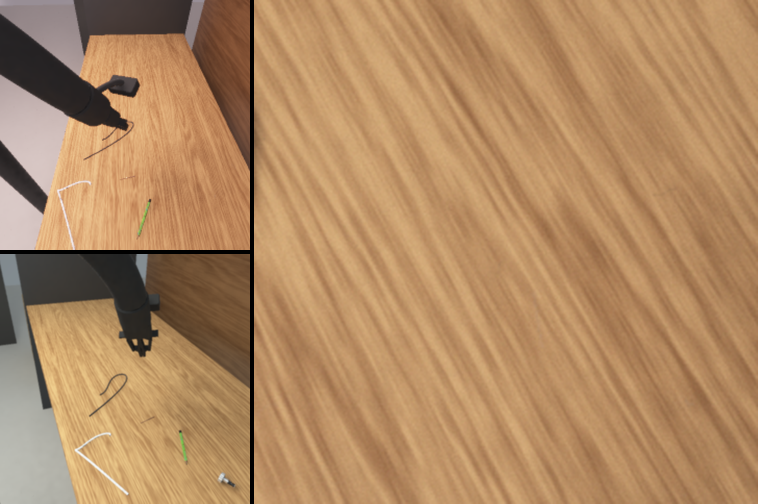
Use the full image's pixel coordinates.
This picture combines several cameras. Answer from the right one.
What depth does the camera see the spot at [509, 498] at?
Depth: 317 millimetres.
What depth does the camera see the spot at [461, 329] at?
Depth: 333 millimetres.
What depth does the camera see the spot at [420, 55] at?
Depth: 366 millimetres.
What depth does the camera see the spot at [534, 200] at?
Depth: 352 millimetres.
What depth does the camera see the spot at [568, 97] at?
Depth: 367 millimetres.
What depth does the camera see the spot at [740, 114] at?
Depth: 373 millimetres.
